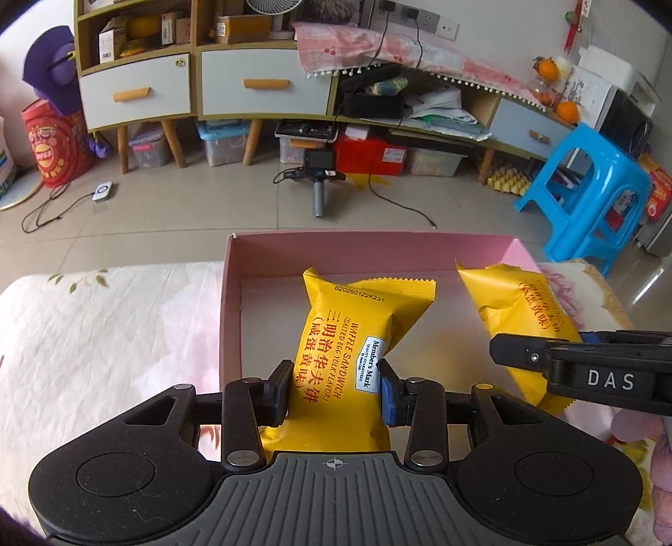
- far object the spot at (x=586, y=375) vs the spot at (x=258, y=180): spot at (x=258, y=180)
- far object the spot at (x=203, y=298) vs the spot at (x=561, y=69): spot at (x=561, y=69)
- far object the spot at (x=153, y=87) vs the spot at (x=100, y=346): spot at (x=153, y=87)
- the spot at (x=277, y=239) z distance from camera (cm): 21
